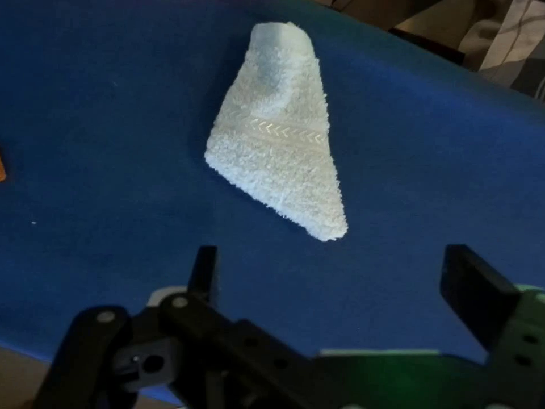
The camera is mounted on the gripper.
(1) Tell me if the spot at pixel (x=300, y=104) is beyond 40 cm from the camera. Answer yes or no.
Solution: No.
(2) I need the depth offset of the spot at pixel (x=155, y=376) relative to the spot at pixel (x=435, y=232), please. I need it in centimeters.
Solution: Approx. -23.5 cm.
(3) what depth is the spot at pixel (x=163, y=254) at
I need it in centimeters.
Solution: Approx. 32.8 cm.
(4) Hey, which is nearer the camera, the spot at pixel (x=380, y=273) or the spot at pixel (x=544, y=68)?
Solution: The spot at pixel (x=380, y=273).
